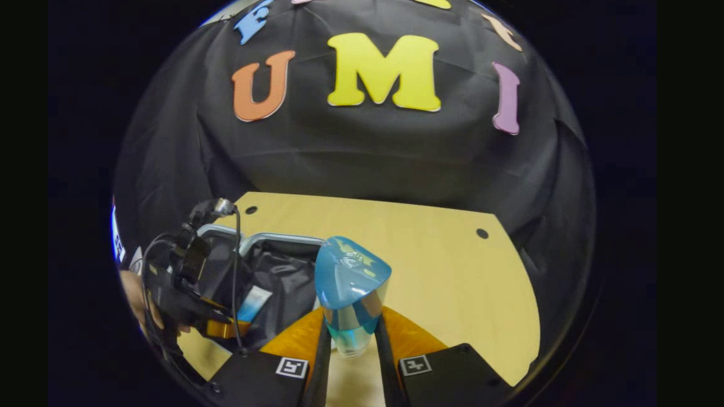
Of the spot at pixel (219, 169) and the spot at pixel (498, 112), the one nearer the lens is the spot at pixel (498, 112).
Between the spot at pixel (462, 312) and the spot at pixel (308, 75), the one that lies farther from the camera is the spot at pixel (308, 75).
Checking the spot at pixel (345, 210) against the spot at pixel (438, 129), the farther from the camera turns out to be the spot at pixel (345, 210).
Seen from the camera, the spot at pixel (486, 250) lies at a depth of 52.1 centimetres.
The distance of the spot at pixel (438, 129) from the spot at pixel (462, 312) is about 59.6 centimetres.
